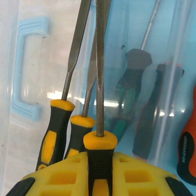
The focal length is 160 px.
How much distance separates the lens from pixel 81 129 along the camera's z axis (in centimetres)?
10.7

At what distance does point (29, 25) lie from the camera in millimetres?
212

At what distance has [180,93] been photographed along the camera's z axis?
0.545 feet

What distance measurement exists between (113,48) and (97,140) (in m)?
0.132

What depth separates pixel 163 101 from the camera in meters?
0.169

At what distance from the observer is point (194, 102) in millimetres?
151

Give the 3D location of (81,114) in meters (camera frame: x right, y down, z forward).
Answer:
(-0.012, 0.012, 0.114)

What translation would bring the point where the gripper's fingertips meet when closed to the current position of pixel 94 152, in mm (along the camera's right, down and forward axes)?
(-2, -10, -15)

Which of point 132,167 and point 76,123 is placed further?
point 76,123

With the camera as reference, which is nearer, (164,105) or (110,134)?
(110,134)

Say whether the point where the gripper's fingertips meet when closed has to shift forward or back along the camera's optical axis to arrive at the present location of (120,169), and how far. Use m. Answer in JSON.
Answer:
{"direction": "back", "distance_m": 0.023}

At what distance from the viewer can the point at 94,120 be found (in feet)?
0.359

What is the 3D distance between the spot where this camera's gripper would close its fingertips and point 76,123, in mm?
29

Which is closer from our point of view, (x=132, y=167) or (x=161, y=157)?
(x=132, y=167)

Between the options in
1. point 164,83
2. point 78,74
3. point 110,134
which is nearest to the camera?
point 110,134

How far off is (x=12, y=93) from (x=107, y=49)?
0.482 ft

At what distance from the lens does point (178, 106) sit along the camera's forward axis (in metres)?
0.168

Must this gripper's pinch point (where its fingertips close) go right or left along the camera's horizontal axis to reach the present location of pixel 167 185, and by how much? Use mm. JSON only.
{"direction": "right", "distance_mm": 25}

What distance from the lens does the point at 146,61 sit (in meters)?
0.170

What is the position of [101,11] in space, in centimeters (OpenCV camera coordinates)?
(0.1, -3.8, 7.1)

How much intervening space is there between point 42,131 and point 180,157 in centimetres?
16.7

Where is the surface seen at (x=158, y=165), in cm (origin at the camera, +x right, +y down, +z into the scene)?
(6.7, 7.4, 17.5)

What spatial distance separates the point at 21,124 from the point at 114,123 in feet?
0.438

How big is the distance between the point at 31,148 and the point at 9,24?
6.89 inches

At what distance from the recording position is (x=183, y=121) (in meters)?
0.165

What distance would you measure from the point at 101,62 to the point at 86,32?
13.0cm

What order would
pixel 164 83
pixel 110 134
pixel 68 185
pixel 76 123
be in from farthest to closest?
pixel 164 83 → pixel 76 123 → pixel 110 134 → pixel 68 185
